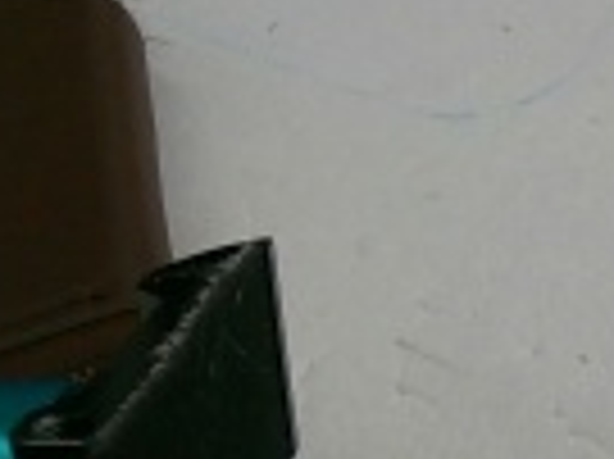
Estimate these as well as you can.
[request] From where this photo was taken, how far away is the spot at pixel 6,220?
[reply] approximately 187 mm
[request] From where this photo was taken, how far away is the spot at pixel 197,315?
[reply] approximately 98 mm
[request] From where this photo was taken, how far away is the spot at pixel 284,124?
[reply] approximately 245 mm
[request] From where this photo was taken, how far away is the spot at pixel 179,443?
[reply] approximately 91 mm
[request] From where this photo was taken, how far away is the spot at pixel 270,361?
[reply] approximately 119 mm
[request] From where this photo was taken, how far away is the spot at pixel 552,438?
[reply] approximately 175 mm
